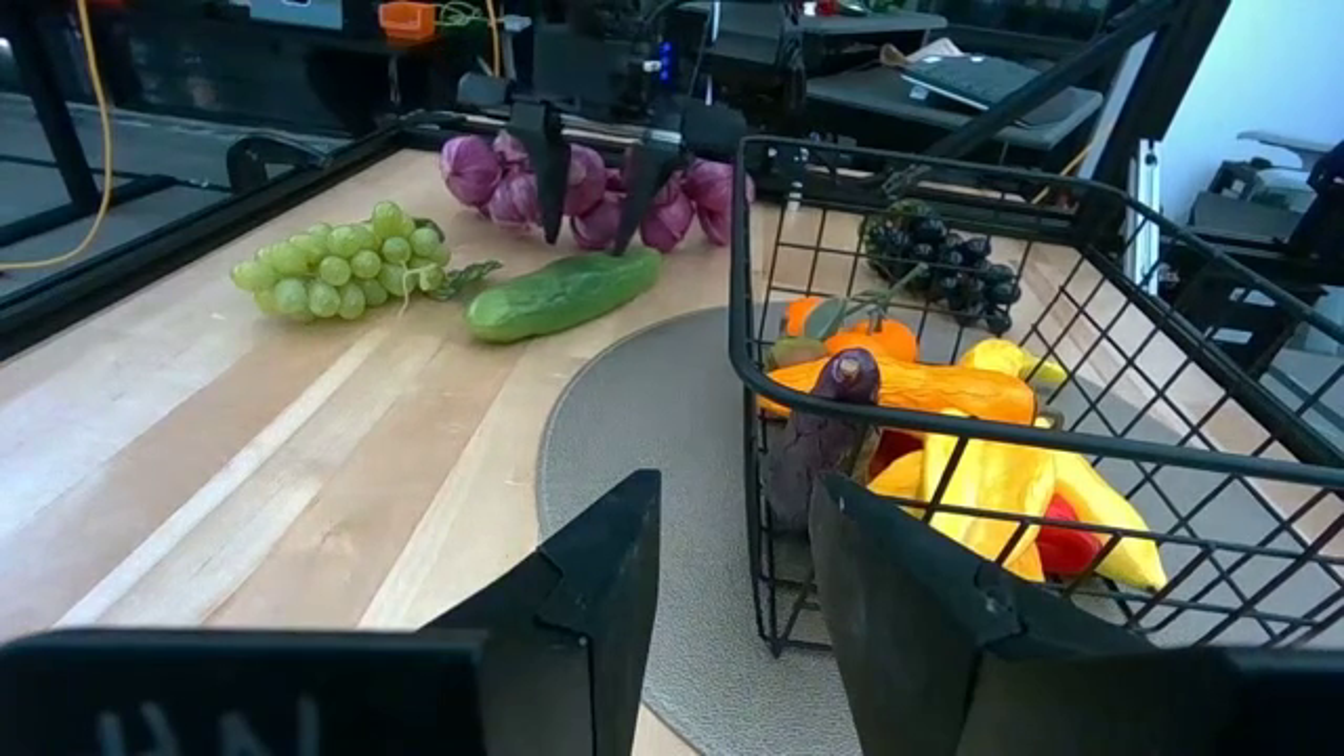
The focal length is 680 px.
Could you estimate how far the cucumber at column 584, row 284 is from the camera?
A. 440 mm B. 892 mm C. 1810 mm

A. 440 mm

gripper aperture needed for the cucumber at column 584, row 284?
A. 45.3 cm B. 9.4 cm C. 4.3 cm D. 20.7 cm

C. 4.3 cm

